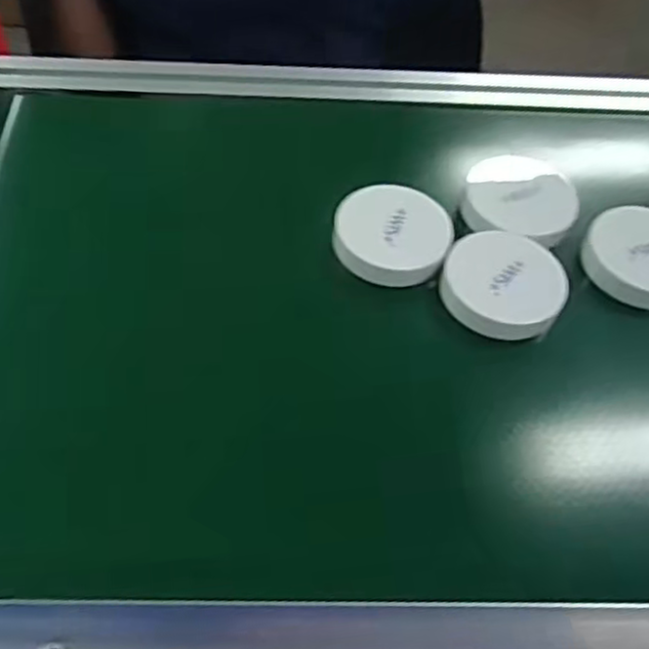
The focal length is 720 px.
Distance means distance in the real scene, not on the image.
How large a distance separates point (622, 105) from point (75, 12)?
639mm

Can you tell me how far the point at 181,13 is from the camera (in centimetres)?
89.4

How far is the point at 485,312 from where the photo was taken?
0.46m

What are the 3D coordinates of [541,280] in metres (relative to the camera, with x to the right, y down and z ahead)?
(0.139, -0.028, 0.478)

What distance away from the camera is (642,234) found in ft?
1.68

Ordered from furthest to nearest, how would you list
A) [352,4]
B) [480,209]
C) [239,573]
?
[352,4] → [480,209] → [239,573]

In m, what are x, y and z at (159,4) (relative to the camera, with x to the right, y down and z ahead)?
(-0.202, -0.390, 0.885)

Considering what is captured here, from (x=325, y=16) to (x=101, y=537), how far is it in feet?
2.19

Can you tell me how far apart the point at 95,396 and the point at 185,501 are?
93 millimetres

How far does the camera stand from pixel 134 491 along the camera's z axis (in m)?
0.47

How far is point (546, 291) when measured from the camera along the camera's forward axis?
18.72 inches

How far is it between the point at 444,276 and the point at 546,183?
0.11 metres

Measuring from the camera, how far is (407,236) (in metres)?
0.49

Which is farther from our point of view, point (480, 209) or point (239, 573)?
point (480, 209)

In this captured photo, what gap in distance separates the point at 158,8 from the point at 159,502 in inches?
25.98

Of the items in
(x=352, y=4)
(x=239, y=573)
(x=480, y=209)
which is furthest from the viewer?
(x=352, y=4)

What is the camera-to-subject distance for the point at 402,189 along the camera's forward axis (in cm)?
51.3

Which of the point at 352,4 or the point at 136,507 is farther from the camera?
the point at 352,4

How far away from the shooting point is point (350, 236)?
0.49 m

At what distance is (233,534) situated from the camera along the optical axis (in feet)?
1.53

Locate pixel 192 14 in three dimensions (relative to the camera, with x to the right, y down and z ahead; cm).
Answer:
(-16.3, -38.1, 89.4)

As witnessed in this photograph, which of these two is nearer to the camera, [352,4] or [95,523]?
[95,523]

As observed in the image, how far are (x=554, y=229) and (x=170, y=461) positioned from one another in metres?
0.31
